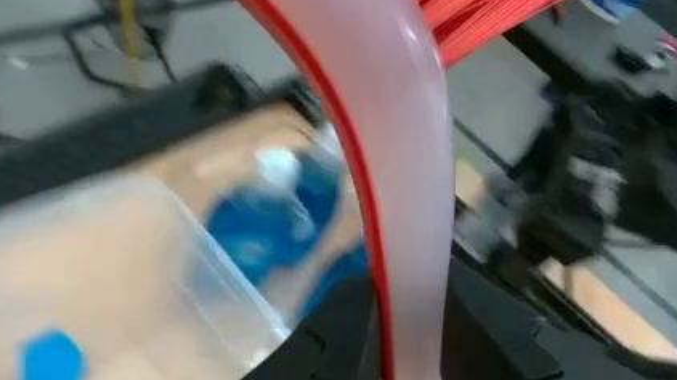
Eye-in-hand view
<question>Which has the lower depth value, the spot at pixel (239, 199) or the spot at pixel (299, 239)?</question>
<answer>The spot at pixel (239, 199)</answer>
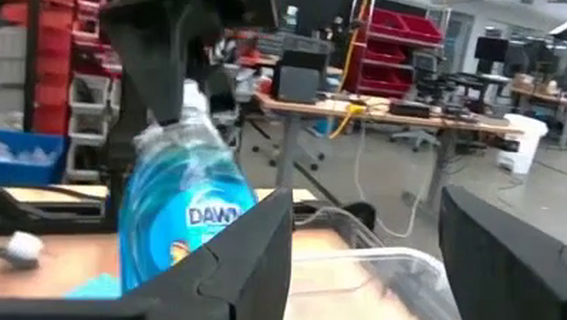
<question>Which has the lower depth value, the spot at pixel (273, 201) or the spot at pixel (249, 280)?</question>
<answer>The spot at pixel (249, 280)</answer>
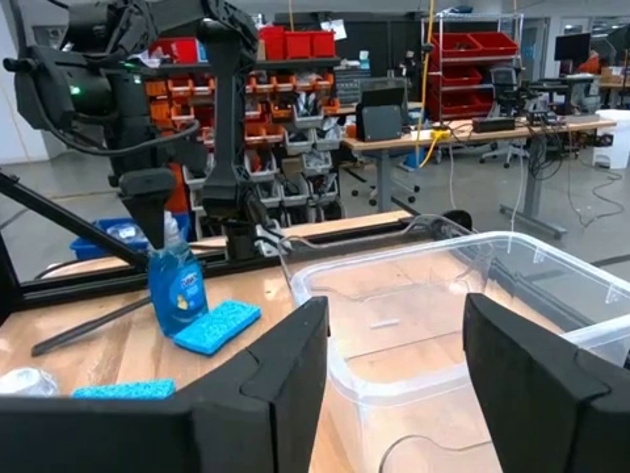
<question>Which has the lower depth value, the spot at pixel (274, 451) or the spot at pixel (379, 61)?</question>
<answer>The spot at pixel (274, 451)</answer>
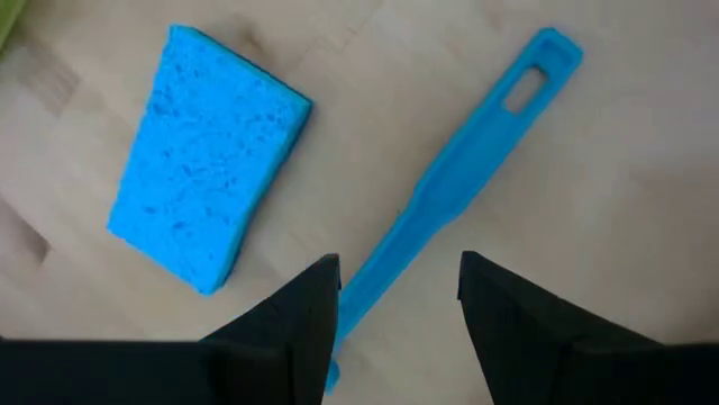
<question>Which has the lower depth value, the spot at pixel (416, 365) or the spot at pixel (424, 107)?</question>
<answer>The spot at pixel (424, 107)</answer>
